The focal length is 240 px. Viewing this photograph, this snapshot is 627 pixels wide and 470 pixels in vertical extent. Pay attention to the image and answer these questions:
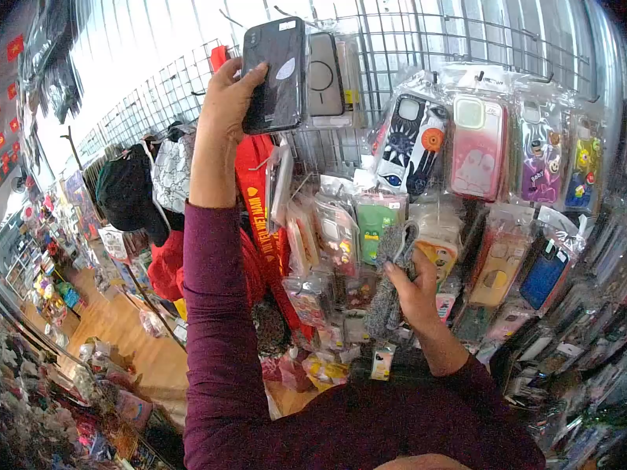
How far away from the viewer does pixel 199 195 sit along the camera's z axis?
23.1 centimetres

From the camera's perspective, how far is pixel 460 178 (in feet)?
0.99

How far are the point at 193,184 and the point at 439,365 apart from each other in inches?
16.20

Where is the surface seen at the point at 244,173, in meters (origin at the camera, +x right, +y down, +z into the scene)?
(-0.161, -0.143, 0.533)

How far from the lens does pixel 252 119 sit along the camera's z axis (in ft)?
0.81

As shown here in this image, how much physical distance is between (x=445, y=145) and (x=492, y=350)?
687 millimetres

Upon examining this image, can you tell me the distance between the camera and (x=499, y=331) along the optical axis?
0.47m

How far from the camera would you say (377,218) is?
425mm

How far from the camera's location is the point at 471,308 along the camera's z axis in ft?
1.56

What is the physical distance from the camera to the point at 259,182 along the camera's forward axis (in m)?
0.55

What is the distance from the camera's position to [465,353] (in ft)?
0.94

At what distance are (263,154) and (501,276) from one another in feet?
1.81

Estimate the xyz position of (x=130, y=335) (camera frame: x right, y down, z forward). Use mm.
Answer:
(-2043, 1119, 1939)

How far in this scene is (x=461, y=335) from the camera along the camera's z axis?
54.5 cm

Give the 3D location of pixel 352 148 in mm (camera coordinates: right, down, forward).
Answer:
(84, -186, 490)
